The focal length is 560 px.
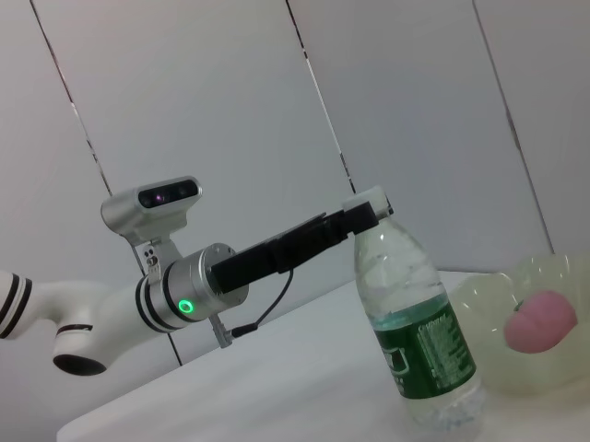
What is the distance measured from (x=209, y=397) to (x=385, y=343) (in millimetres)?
369

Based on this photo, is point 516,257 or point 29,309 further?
point 516,257

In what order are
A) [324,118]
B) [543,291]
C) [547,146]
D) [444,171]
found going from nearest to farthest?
[543,291] → [547,146] → [444,171] → [324,118]

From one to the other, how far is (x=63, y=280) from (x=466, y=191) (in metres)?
0.612

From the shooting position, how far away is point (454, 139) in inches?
29.73

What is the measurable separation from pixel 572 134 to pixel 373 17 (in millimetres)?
343

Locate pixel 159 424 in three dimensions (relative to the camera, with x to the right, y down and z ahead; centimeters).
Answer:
(-17.0, 24.3, 67.8)

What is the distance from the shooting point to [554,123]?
613mm

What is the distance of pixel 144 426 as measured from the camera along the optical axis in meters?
0.690

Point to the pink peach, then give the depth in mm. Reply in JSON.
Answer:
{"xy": [539, 323], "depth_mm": 493}

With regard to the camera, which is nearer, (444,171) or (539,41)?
(539,41)

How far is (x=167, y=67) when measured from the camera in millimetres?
921

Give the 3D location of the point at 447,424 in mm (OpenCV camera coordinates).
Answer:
(107, 148, 411)

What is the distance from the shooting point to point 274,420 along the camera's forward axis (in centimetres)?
57.5

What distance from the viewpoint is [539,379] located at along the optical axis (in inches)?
18.11

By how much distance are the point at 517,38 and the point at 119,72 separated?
0.598 meters

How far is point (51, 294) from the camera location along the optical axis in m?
0.545

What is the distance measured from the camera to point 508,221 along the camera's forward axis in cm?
72.3
